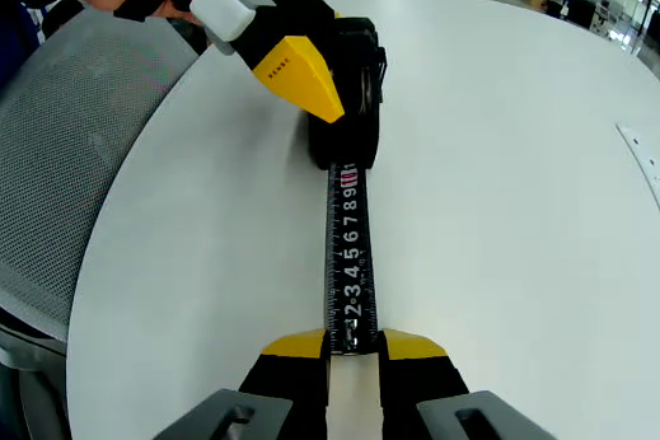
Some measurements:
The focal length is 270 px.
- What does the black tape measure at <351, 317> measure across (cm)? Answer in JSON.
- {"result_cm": 2.1}
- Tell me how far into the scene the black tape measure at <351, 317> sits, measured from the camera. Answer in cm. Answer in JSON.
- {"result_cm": 11.1}
